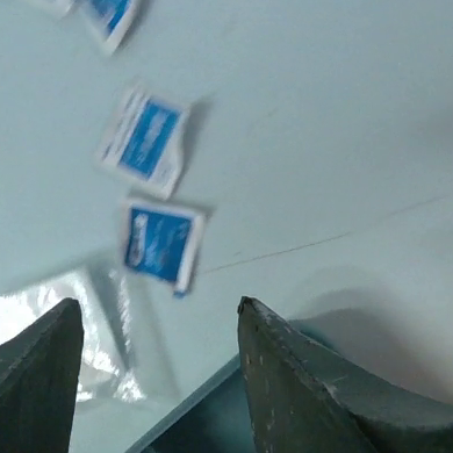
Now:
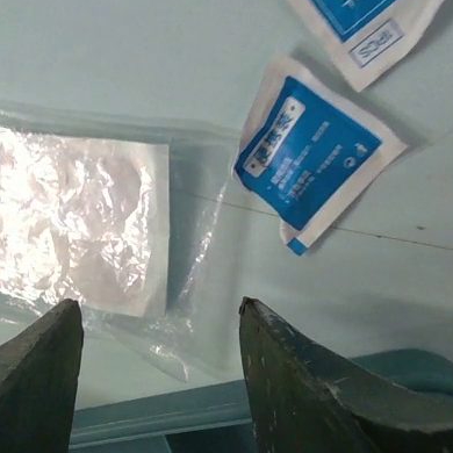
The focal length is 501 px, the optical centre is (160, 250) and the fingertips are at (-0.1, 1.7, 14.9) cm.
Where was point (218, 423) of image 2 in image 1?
[188, 407]
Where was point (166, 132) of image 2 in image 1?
[81, 261]
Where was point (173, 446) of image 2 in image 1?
out of view
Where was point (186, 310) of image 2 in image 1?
[136, 363]
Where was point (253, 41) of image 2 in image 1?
[105, 198]
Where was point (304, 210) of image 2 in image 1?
[172, 270]
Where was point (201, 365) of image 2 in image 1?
[161, 398]
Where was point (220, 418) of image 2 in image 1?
[189, 404]
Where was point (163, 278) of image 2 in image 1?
[113, 347]
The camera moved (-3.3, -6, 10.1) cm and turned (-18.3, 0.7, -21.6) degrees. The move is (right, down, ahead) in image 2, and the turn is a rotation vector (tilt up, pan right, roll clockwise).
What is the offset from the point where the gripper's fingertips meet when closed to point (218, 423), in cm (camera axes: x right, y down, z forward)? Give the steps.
Same point in image 1: (188, 407)
Lens distortion: small
With the camera's turn undone = (188, 407) rotated by (18.3, -0.7, 21.6) degrees = (153, 244)
Shift in y = 244 - 423 = -179 px
Pixels from centre = 244 - 250 = -6 px
Depth = (focal length * move down - pixels from centre * move ahead) / shift = (501 * (-6) - (-6) * 10.1) / (-179) = (-3006 - (-60.6)) / (-179) = -2945.4 / (-179) = 16.5 cm
Right of the camera = (x - centre x) * depth / focal length = (218 - 160) * 16.5 / 501 = 1.9 cm
Down from the camera = (y - centre y) * depth / focal length = (423 - 250) * 16.5 / 501 = 5.7 cm
Offset = (right, down, depth) - fingertips = (1.9, 5.7, 16.5) - (-0.1, 1.7, 14.9) = (2.0, 4.0, 1.6) cm
Would the fingertips close on that exact spot? no
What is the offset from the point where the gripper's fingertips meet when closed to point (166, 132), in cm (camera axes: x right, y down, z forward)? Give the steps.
Same point in image 1: (81, 261)
Lens distortion: small
With the camera's turn undone = (81, 261) rotated by (18.3, -0.7, 21.6) degrees = (103, 67)
Shift in y = 67 - 132 = -65 px
Pixels from centre = 67 - 250 = -183 px
Depth = (focal length * move down - pixels from centre * move ahead) / shift = (501 * (-6) - (-183) * 10.1) / (-65) = (-3006 - (-1848.3)) / (-65) = -1157.7 / (-65) = 17.8 cm
Right of the camera = (x - centre x) * depth / focal length = (166 - 160) * 17.8 / 501 = 0.2 cm
Down from the camera = (y - centre y) * depth / focal length = (132 - 250) * 17.8 / 501 = -4.2 cm
Offset = (right, down, depth) - fingertips = (0.2, -4.2, 17.8) - (-0.1, 1.7, 14.9) = (0.3, -5.9, 2.9) cm
Would the fingertips close on that exact spot? no
